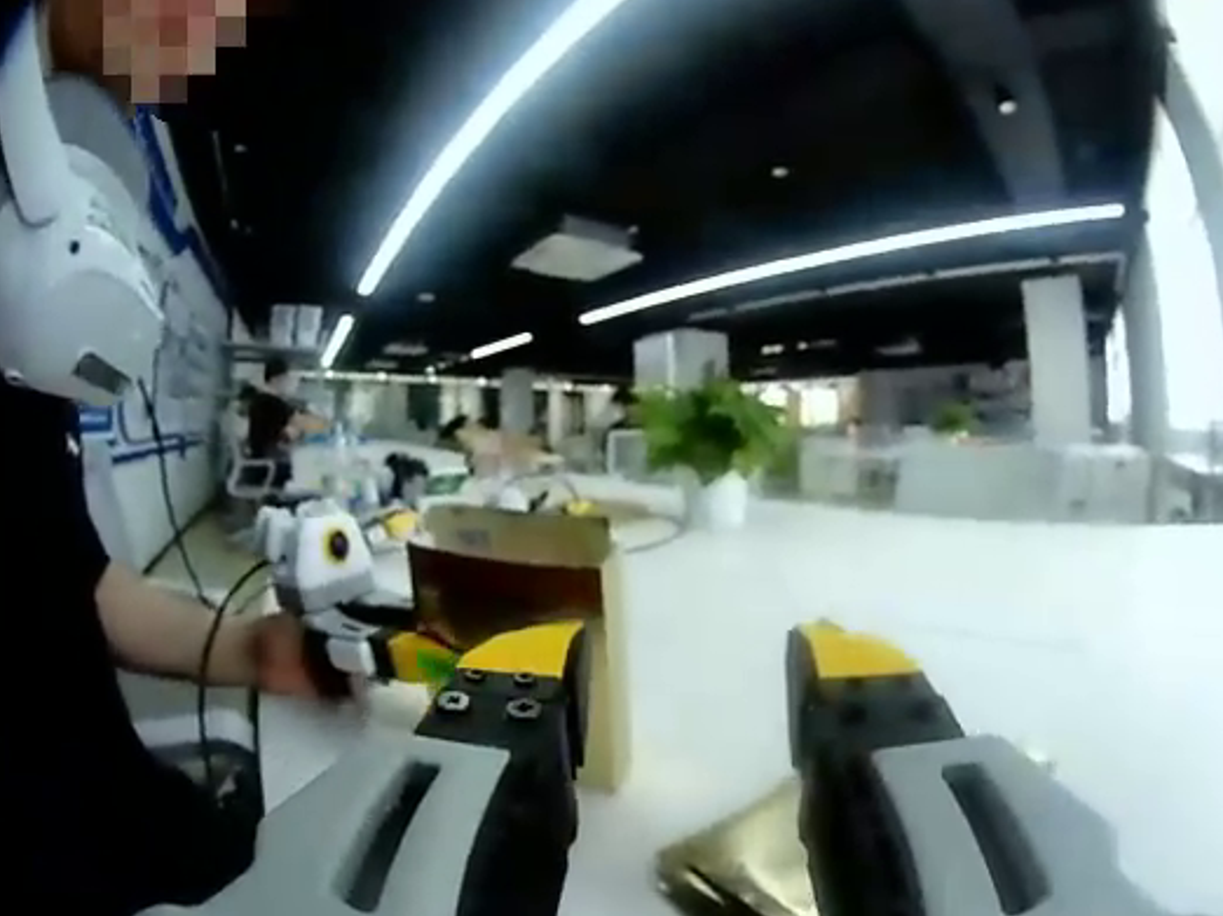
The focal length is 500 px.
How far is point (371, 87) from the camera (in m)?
2.045
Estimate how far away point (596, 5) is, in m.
1.456
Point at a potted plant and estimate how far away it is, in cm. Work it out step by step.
Location: (722, 434)
Edges: (631, 411), (753, 474)
Span in pixels = √((753 - 631)² + (474 - 411)²) = 137 px
Real span ≈ 29.0 cm
Distance from the camera = focal length · real span / span in pixels = 500 · 29.0 / 137 = 105.8 cm
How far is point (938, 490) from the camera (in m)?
1.107
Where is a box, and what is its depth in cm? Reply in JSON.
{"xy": [497, 570], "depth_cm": 23.4}
